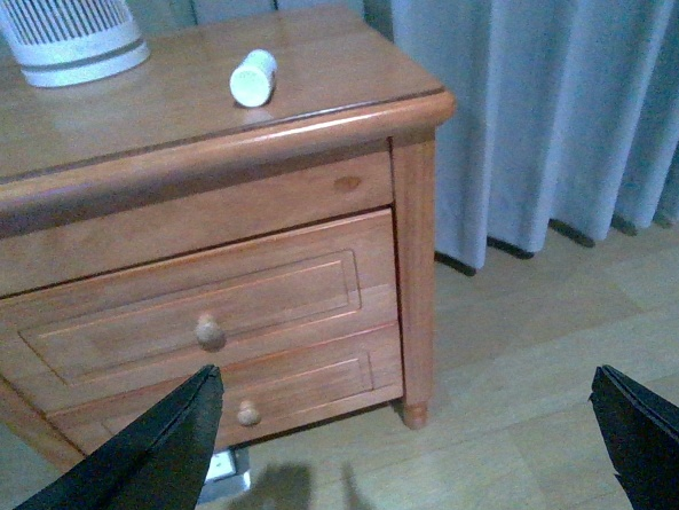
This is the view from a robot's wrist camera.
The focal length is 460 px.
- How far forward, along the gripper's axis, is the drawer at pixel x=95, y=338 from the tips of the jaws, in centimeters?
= 24.9
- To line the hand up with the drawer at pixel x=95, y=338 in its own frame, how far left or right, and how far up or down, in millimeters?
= 252 left; 179 down
